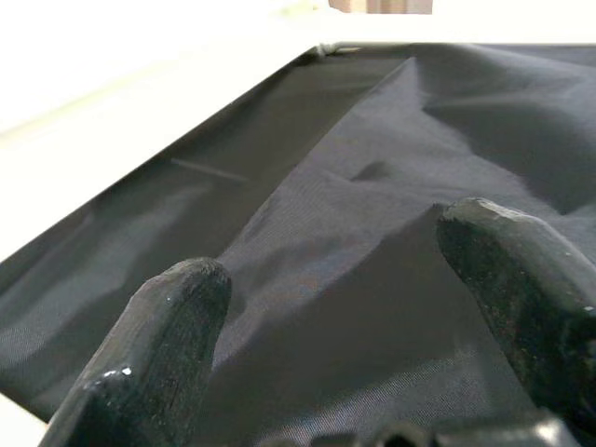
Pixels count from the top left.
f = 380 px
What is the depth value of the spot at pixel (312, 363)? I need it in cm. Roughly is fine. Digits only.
12
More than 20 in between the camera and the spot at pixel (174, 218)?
No.
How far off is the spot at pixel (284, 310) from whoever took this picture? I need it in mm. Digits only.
135
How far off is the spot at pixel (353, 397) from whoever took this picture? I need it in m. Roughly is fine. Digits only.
0.11
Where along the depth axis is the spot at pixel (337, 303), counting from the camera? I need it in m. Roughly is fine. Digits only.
0.14
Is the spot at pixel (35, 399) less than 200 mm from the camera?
Yes.
